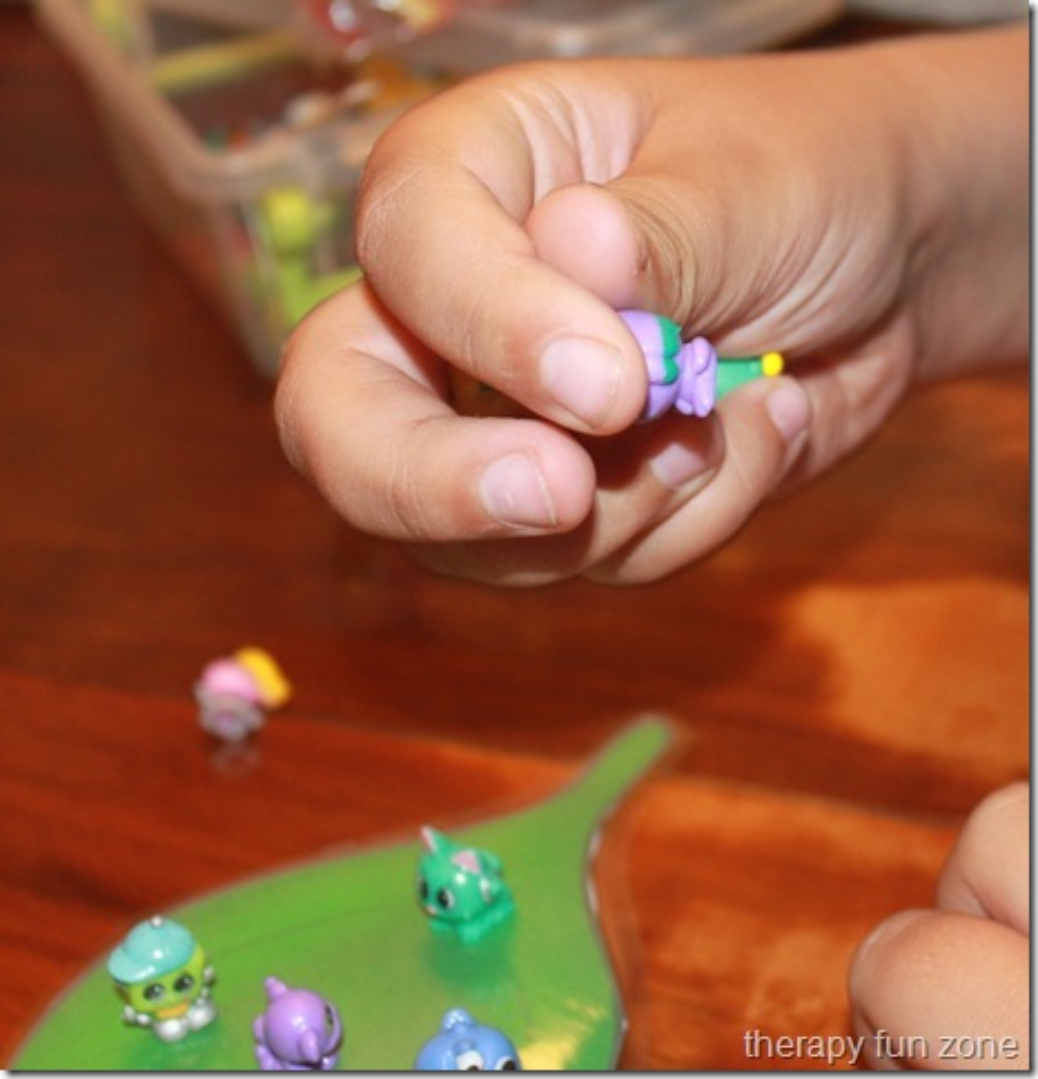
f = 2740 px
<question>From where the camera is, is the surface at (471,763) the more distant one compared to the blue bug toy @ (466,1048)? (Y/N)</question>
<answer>Y</answer>
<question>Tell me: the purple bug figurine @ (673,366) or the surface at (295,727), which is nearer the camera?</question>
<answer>the purple bug figurine @ (673,366)</answer>
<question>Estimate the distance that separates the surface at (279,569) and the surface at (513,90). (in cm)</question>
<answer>12.9 cm</answer>
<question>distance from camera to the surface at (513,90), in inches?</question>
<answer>14.6 in</answer>
